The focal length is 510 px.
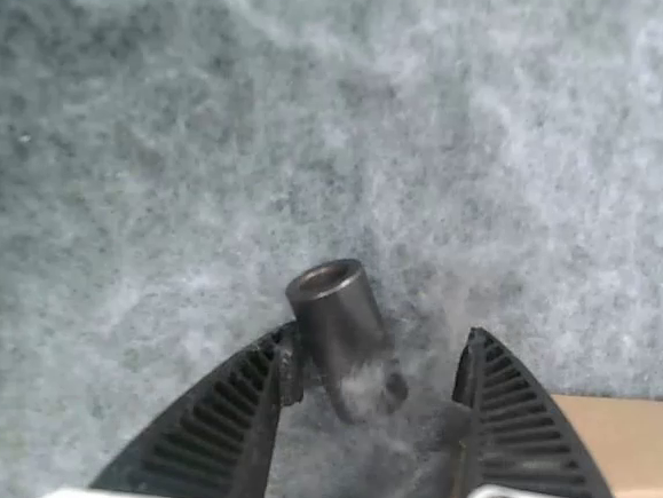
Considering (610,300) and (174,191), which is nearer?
(174,191)

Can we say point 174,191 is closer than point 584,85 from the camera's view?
Yes

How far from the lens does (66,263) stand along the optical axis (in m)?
0.113

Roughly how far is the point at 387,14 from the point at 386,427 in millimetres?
106

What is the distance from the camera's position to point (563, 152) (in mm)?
140

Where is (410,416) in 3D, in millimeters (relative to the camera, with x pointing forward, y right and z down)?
(143, 22, 47)

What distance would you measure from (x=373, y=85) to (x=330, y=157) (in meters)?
0.020

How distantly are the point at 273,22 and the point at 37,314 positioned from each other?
3.19 inches

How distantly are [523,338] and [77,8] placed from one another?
136 millimetres

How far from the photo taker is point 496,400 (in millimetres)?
100

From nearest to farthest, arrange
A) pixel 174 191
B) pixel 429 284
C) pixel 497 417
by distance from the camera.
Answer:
pixel 497 417, pixel 174 191, pixel 429 284

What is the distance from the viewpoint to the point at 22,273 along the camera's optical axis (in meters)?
0.111

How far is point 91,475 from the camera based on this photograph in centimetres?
12.3

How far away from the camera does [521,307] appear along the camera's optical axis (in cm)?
14.6

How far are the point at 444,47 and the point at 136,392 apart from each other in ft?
0.361

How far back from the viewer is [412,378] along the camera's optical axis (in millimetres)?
141

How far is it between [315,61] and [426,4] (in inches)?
1.20

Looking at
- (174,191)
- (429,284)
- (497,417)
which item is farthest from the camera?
(429,284)

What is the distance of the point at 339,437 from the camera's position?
138 mm

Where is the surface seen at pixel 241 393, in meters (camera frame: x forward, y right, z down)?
(0.102, -0.018, 0.028)

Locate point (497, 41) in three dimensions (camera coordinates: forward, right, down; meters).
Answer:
(0.129, 0.042, -0.052)

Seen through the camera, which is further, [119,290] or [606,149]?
[606,149]

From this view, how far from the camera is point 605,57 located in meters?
0.138
